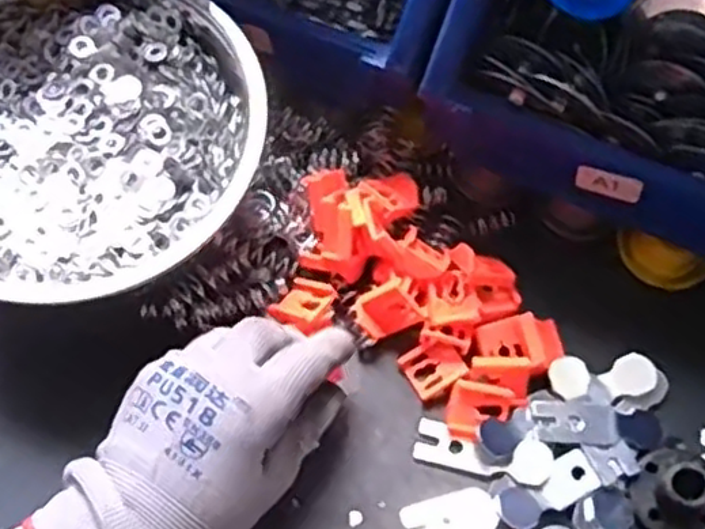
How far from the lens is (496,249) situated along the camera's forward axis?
17.23 inches

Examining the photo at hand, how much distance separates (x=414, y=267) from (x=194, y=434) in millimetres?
151

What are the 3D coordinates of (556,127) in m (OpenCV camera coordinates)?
(0.095, -0.064, 0.399)

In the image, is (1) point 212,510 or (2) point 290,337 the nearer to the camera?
(1) point 212,510

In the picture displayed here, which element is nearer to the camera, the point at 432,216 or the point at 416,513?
the point at 416,513

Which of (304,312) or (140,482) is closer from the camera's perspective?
(140,482)

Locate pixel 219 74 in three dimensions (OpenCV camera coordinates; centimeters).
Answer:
(-6.9, -9.6, 41.7)

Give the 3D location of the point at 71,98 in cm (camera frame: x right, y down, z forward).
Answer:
(-14.2, -8.3, 40.4)

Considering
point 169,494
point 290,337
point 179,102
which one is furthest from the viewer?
point 179,102

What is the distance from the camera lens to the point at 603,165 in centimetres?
40.3

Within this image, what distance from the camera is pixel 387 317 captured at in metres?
0.411

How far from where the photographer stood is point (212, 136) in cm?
39.8

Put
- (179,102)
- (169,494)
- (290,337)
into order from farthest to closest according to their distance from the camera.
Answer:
(179,102) > (290,337) > (169,494)

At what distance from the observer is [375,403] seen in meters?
0.411

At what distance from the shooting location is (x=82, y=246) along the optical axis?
37.3 cm

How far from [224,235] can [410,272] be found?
100mm

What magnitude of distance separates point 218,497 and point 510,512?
144 mm

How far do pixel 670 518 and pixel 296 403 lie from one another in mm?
186

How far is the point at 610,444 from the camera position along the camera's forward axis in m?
0.401

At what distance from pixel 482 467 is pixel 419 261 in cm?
10.6

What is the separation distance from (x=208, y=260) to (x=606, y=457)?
0.221 metres

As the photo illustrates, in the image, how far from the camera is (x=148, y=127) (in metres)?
0.398

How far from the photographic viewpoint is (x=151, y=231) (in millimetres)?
374
